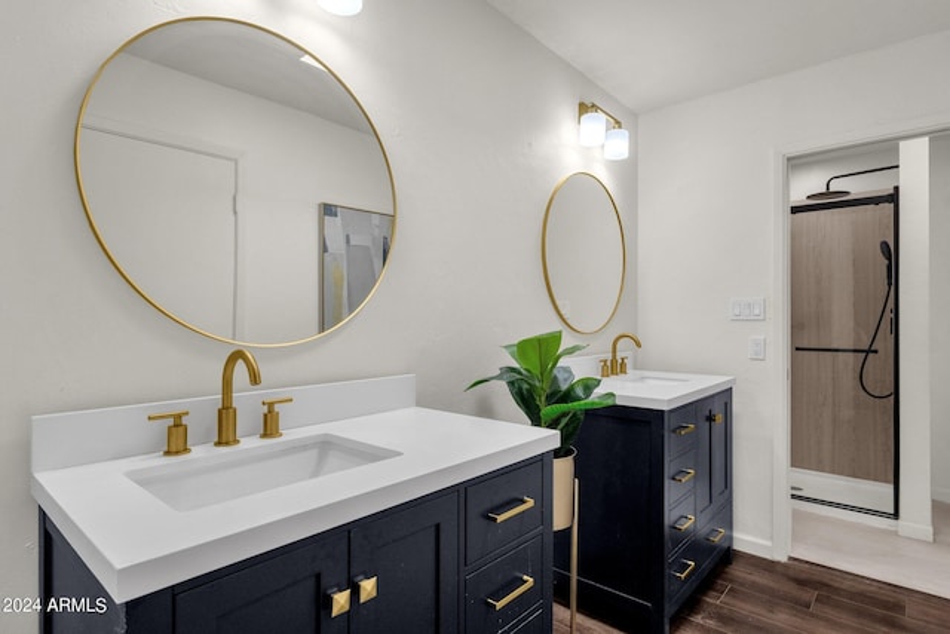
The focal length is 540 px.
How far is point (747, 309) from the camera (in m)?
2.719
